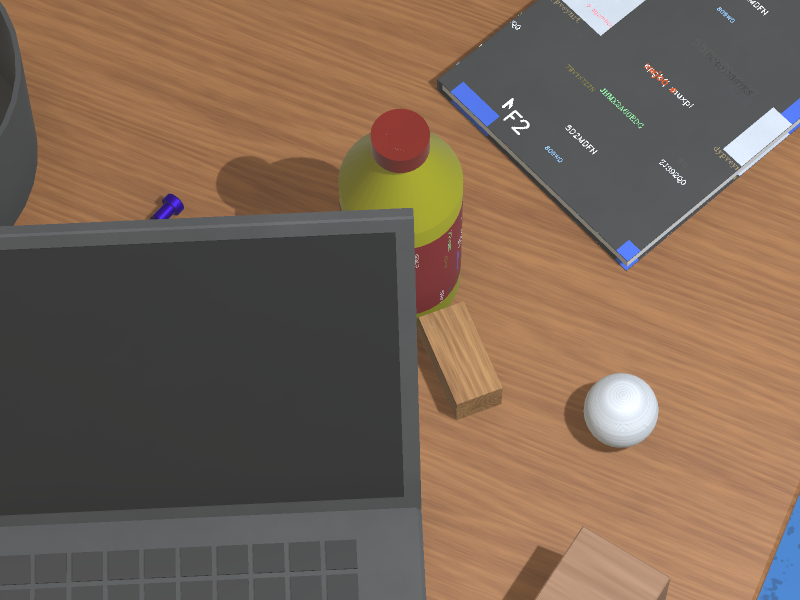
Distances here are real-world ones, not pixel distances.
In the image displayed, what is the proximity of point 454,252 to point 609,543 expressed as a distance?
0.181 meters

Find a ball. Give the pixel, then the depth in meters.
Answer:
[621, 410], 1.502 meters

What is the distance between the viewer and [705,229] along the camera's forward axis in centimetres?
159.1

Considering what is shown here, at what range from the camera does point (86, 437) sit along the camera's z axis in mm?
1460

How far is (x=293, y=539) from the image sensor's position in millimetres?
1500

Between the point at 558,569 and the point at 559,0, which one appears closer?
the point at 558,569

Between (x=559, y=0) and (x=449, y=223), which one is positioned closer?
(x=449, y=223)

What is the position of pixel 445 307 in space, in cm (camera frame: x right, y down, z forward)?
(2.5, 0.4, 156.8)

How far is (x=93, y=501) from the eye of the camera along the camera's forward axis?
58.77 inches

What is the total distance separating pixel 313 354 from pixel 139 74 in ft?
0.925

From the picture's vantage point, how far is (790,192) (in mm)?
1600

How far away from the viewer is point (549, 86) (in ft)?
5.304

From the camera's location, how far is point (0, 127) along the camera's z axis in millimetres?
1513

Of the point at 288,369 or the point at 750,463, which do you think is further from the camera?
the point at 750,463

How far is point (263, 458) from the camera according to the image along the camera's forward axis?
58.12 inches

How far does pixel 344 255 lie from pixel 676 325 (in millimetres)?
258

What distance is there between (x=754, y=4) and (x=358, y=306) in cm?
36.7

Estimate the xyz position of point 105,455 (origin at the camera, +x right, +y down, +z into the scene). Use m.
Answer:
(-0.152, 0.080, 1.470)
